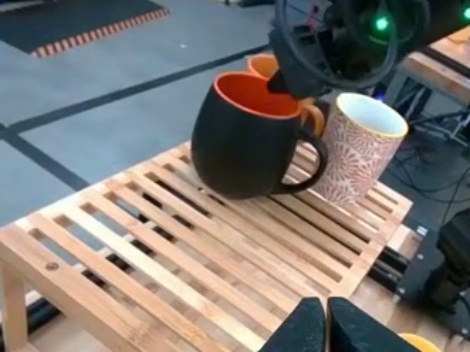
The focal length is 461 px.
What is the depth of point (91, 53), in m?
2.97
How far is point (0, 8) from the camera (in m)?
2.99
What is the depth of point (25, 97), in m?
2.34
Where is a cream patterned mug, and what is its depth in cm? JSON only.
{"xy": [361, 151], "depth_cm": 48.8}
